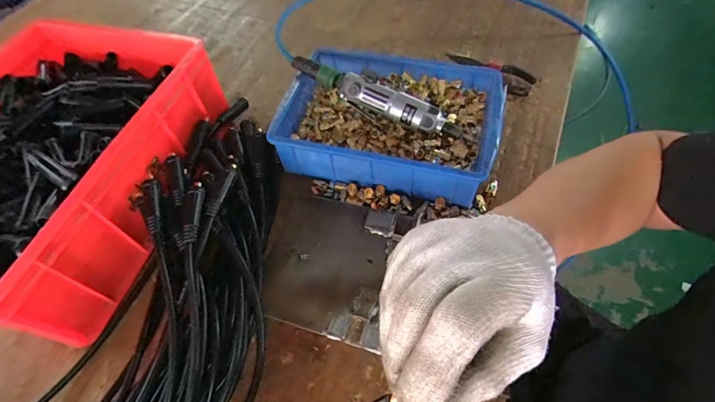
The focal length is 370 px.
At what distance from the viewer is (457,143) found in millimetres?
494

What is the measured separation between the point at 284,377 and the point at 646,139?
0.437 meters

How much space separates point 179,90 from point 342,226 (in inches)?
11.15

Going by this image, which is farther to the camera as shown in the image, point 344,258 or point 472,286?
point 344,258

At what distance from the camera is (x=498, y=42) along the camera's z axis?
0.706m

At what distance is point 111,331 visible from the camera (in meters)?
0.449

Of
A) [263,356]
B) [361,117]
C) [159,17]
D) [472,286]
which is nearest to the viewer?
[472,286]

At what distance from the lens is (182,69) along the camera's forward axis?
48.9 centimetres

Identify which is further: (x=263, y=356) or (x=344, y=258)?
(x=344, y=258)

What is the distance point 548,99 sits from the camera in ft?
1.973

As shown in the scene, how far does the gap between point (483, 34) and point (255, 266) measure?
60.1 cm

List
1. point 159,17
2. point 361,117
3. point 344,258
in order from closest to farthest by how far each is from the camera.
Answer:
point 344,258, point 361,117, point 159,17

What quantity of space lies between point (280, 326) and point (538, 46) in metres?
0.652

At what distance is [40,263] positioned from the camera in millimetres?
358

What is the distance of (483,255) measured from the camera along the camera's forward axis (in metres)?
0.186

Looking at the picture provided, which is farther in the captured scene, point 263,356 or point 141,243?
point 141,243

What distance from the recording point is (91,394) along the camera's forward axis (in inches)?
16.16

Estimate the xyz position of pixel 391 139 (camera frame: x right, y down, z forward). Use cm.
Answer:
(4.9, -8.7, 52.7)

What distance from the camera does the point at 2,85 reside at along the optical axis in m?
0.509

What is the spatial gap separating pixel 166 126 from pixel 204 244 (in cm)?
17.4

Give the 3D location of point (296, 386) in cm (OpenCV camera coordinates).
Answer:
(-6.6, 20.0, 40.0)

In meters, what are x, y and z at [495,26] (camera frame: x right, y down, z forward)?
(0.260, -0.331, 0.701)

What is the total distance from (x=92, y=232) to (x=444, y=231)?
395 millimetres
